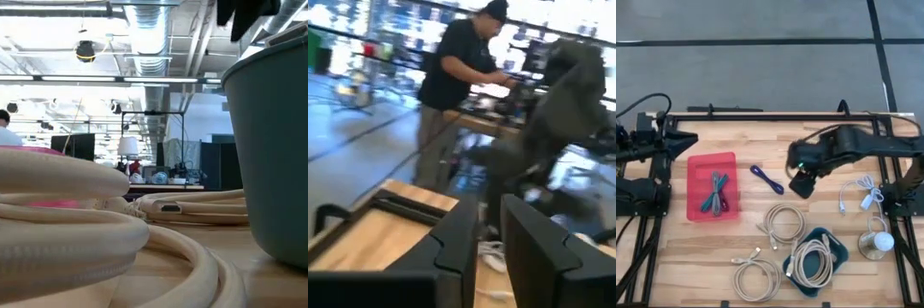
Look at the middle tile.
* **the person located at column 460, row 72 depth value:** 1.83 m
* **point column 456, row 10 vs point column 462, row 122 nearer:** Point column 462, row 122
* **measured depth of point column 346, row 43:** 4.85 m
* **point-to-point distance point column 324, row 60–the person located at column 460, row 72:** 3.93 m
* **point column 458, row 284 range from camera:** 0.05 m
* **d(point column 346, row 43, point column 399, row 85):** 1.02 m
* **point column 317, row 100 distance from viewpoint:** 4.56 m
